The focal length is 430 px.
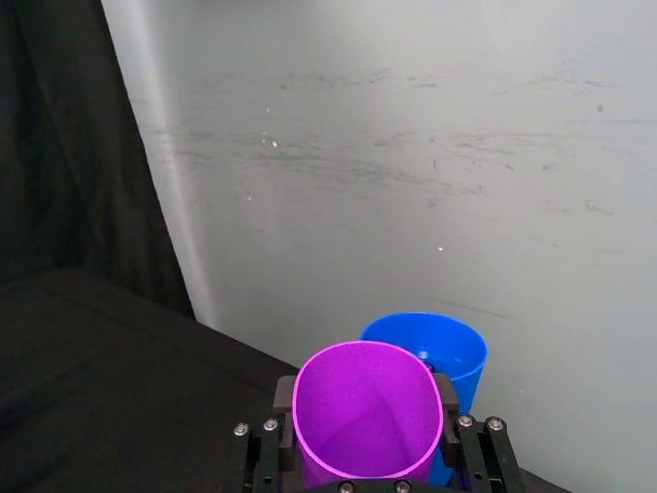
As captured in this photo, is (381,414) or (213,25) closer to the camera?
(381,414)

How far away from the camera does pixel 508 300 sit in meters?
0.61

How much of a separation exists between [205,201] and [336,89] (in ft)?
1.43

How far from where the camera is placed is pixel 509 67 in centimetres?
50.6

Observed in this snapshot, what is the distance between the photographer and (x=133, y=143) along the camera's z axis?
85.7cm

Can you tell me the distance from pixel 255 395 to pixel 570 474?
1.813ft

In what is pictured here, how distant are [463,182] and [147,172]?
644 millimetres

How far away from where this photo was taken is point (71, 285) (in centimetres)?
69.8

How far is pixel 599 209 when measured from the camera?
1.647 ft

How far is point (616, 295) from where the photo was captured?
1.722 ft

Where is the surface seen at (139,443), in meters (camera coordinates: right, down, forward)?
(-0.173, 0.181, 0.387)

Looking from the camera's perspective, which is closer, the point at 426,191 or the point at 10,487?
the point at 10,487

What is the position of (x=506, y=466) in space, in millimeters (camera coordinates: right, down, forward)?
(52, 65, 123)

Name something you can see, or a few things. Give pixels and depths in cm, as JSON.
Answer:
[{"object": "purple cup", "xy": [366, 425], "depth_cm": 17.0}, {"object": "blue cup", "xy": [447, 349], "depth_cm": 24.3}]

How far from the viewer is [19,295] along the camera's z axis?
0.68 m

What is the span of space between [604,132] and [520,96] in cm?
10.2

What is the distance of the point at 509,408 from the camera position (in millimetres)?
681

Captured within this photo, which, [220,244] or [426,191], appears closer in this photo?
[426,191]
